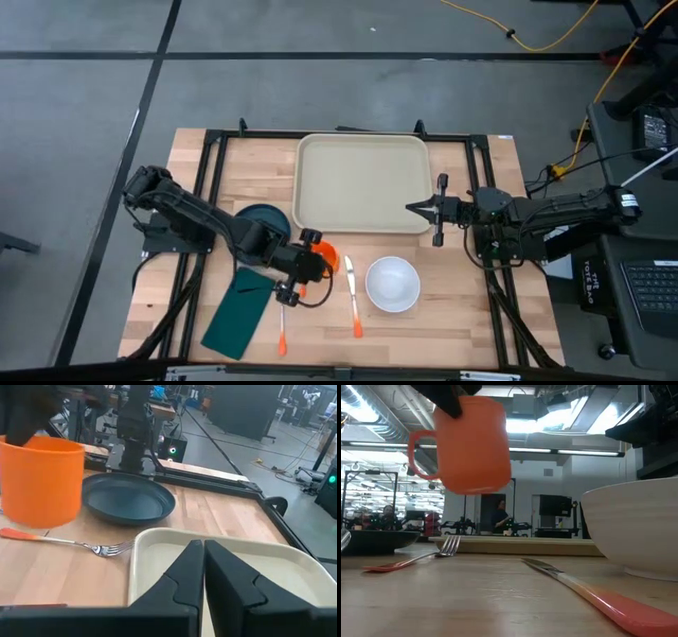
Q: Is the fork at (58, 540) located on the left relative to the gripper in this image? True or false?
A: True
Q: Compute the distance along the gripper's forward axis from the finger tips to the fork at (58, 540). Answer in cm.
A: Around 27.5 centimetres to go.
